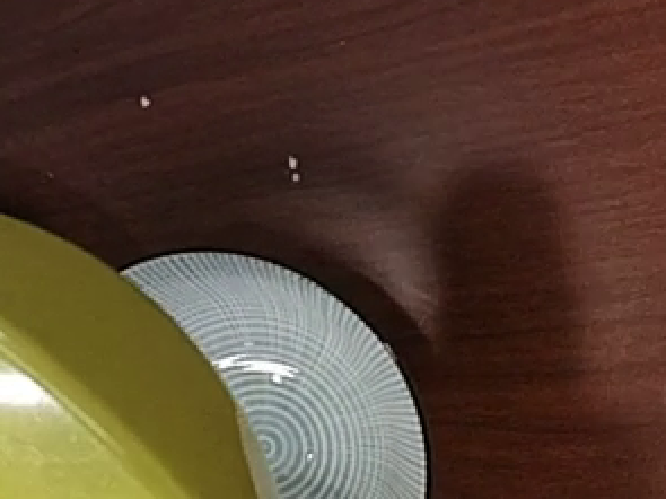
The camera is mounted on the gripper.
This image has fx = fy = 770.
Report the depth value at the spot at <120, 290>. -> approx. 9.1 centimetres
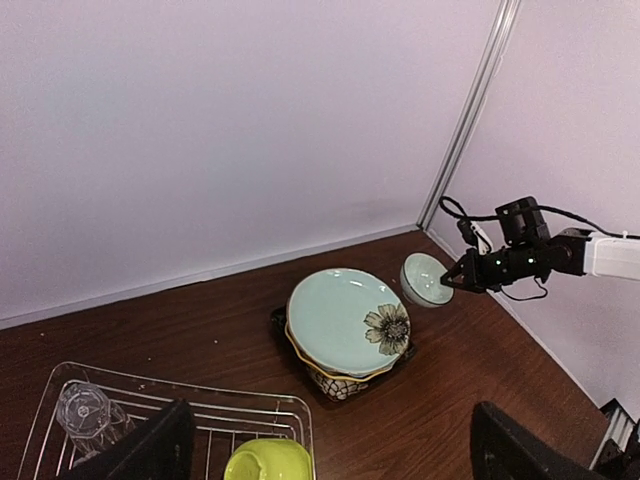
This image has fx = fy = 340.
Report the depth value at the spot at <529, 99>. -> approx. 61.3 centimetres
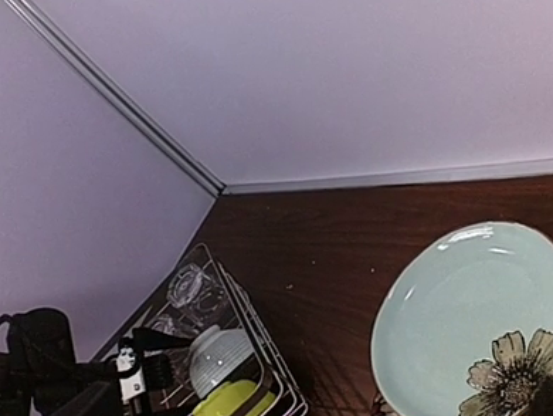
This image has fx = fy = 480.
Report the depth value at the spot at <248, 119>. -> approx. 77.9 centimetres
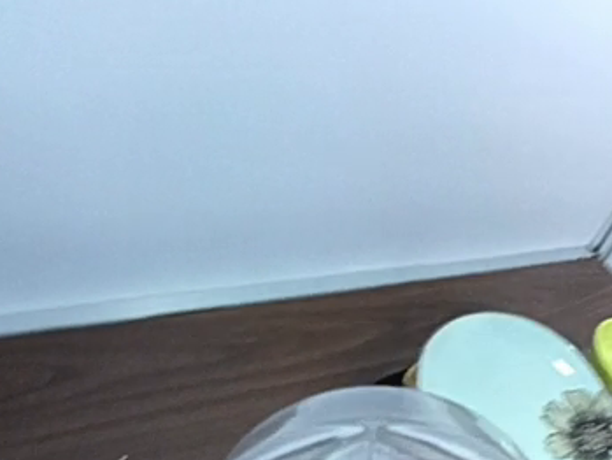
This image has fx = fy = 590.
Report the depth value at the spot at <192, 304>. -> approx. 53.6 centimetres
